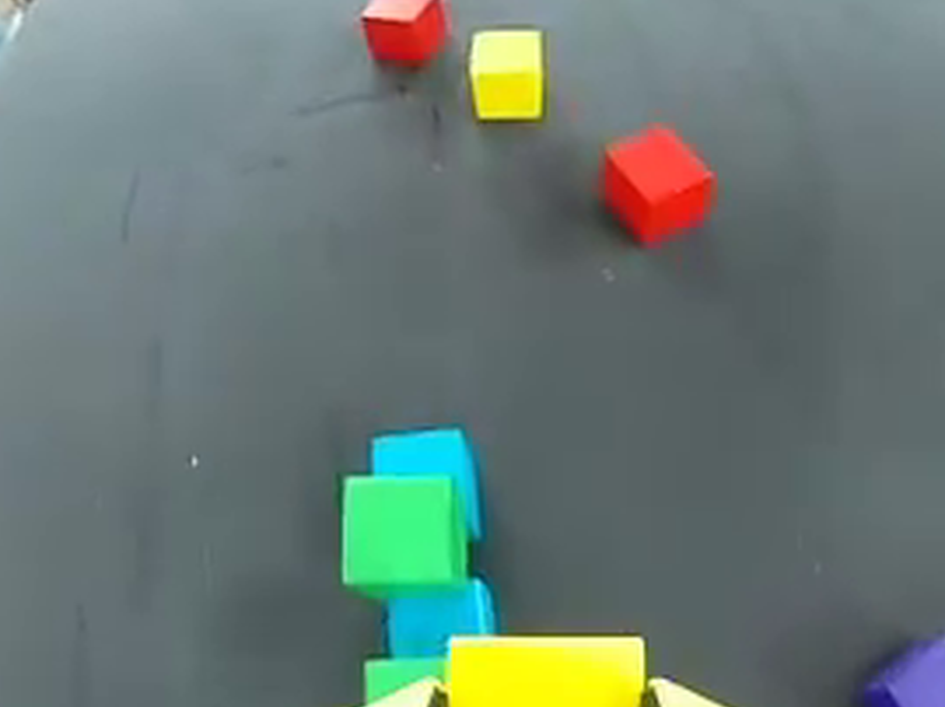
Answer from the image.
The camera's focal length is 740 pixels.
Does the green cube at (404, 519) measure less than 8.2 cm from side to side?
yes
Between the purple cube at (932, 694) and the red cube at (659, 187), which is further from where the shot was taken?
the red cube
